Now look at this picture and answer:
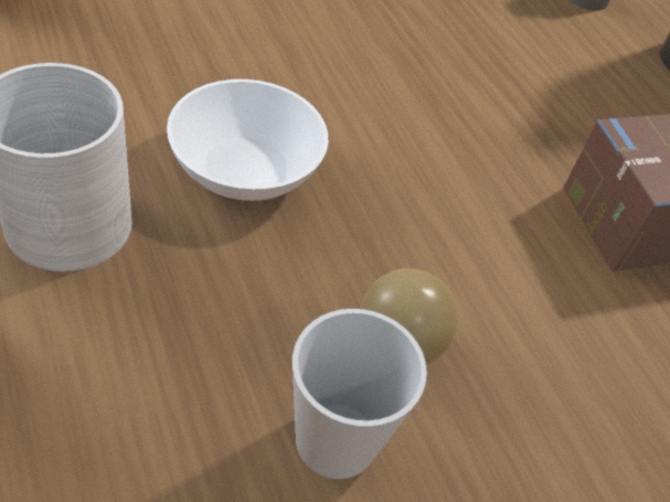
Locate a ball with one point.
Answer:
(416, 308)

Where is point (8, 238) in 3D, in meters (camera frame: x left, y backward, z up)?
(0.224, -0.565, 0.008)

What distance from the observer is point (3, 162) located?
1.619 feet

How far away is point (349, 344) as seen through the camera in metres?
0.485

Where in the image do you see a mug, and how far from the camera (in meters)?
(49, 190), 0.506 meters

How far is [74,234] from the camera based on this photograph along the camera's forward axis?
542 mm

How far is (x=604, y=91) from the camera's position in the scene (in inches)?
31.25

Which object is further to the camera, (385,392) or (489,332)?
(489,332)

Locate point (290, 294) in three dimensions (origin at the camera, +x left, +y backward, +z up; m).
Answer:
(0.032, -0.582, -0.031)

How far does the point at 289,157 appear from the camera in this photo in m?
0.661

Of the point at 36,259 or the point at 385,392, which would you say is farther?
the point at 36,259

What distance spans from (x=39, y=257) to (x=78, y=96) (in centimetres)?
11.3

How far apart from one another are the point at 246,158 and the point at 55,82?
0.164m

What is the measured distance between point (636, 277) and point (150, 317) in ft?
1.239

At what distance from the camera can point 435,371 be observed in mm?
557

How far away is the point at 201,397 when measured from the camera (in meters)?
0.521

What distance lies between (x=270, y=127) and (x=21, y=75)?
8.07 inches

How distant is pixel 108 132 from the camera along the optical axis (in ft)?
1.655

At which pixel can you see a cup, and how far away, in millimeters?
[352,384], 511 millimeters
